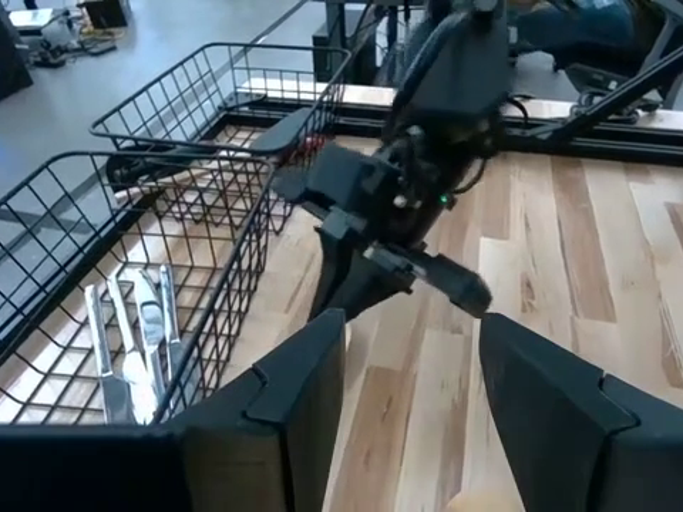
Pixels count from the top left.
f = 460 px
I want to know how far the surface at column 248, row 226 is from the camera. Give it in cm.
36.7
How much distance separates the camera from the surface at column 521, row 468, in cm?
8.0
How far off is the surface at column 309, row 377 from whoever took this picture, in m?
0.074
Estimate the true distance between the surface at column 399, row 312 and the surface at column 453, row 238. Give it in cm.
13.0
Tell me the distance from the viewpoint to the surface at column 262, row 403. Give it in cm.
6.6
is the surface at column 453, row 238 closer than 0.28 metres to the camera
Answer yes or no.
no
